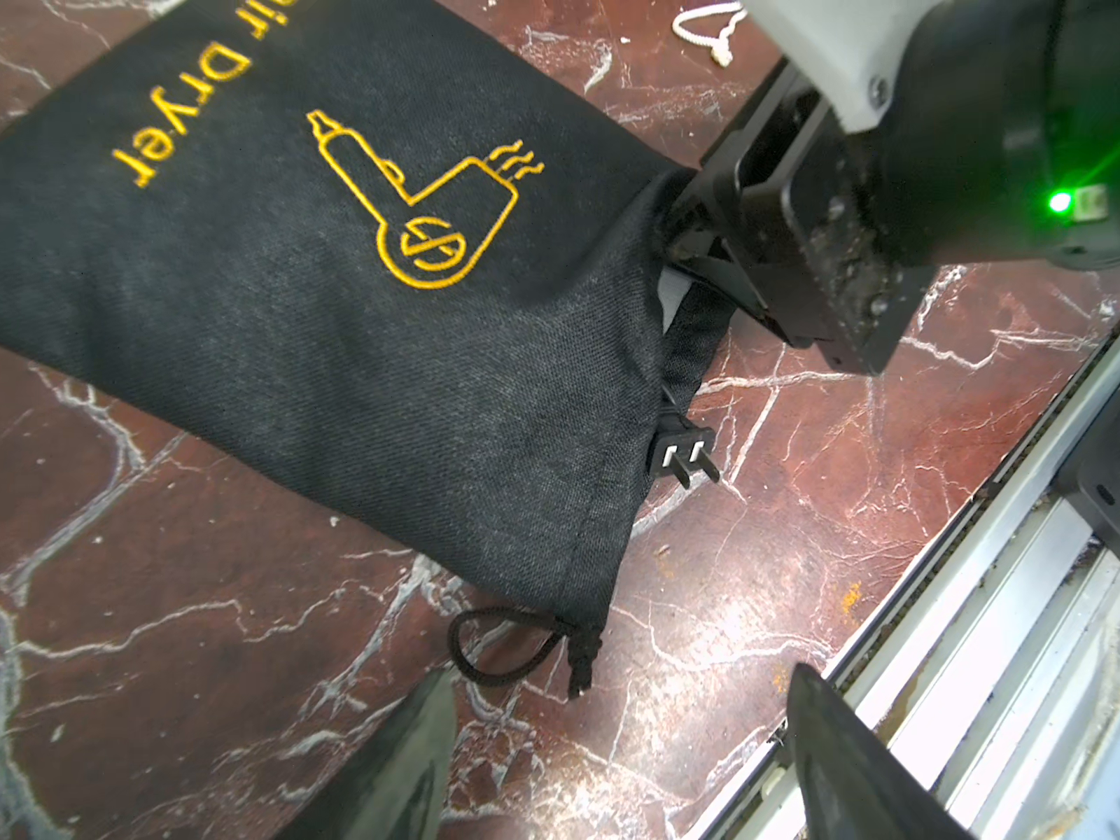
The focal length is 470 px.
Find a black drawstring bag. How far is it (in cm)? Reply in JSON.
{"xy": [314, 229], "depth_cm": 15.6}
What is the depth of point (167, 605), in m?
0.16
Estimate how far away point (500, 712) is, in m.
0.17
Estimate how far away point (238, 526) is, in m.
0.17
